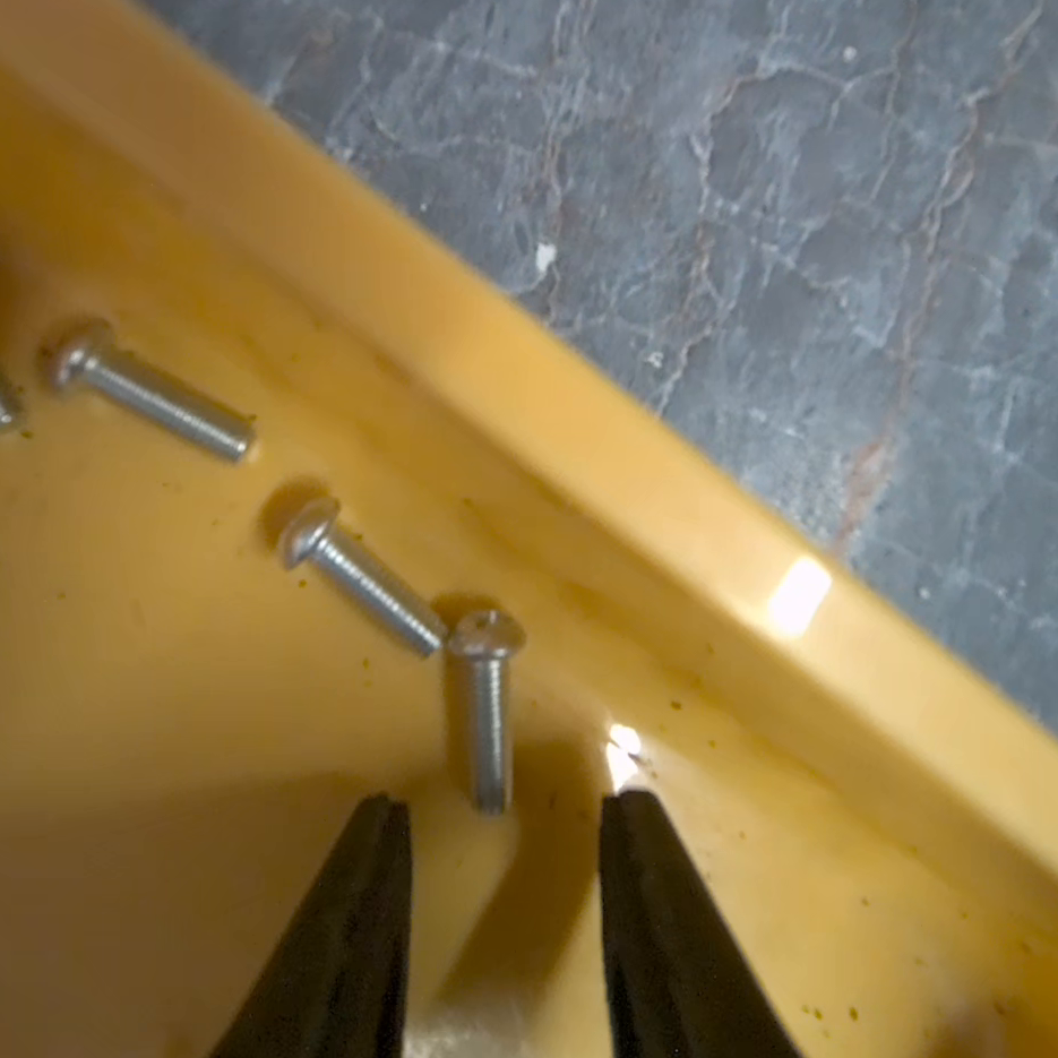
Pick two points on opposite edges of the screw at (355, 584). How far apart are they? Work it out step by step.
Physical span ≈ 2.3 cm
Opposite edges: (295, 516), (417, 654)
Span in the image = √((417 − 295)² + (654 − 516)²) = 184 px
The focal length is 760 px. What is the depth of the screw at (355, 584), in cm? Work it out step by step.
Depth = focal length × physical span / span in the image = 760 × 2.3 / 184 = 9.5 cm
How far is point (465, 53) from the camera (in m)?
0.104
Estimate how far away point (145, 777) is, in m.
0.095
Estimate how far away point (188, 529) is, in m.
0.096
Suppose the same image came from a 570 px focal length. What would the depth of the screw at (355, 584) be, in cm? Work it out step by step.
Depth = focal length × physical span / span in the image = 570 × 2.3 / 184 = 7.1 cm
